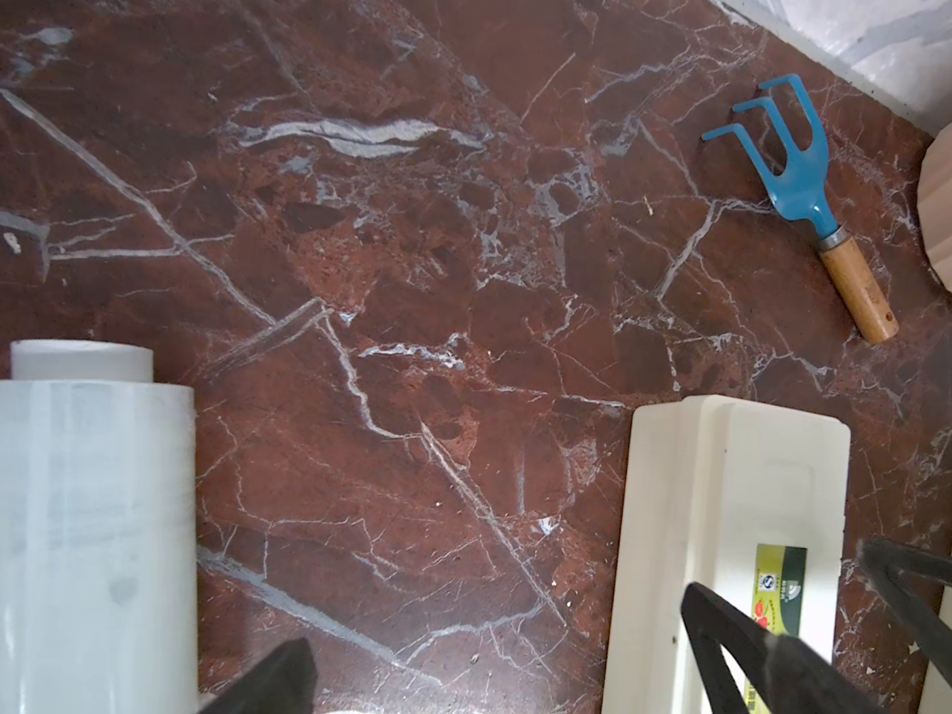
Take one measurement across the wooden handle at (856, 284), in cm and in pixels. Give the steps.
True size ≈ 7.8 cm
Endpoints: (836, 245), (885, 340)
Size in pixels = sqrt((885 - 836)^2 + (340 - 245)^2) = 107 px
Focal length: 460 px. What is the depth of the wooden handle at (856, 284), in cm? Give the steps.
Depth = focal length * true size / size in pixels = 460 * 7.8 / 107 = 33.5 cm
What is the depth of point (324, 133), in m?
0.240
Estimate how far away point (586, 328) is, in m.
0.284
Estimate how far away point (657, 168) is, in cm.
30.4
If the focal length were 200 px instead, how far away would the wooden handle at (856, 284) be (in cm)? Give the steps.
Depth = focal length * true size / size in pixels = 200 * 7.8 / 107 = 14.6 cm
